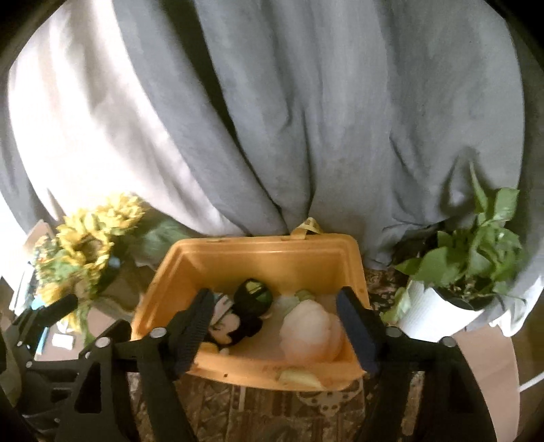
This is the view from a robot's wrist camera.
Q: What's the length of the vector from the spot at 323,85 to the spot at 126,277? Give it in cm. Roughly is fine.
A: 39 cm.
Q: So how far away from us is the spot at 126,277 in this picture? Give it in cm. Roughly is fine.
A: 28 cm.
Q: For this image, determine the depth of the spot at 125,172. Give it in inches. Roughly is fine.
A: 11 in.
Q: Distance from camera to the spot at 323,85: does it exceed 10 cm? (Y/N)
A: Y.
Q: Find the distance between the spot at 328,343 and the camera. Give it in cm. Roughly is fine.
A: 23 cm.
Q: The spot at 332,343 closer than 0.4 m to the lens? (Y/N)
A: Y.
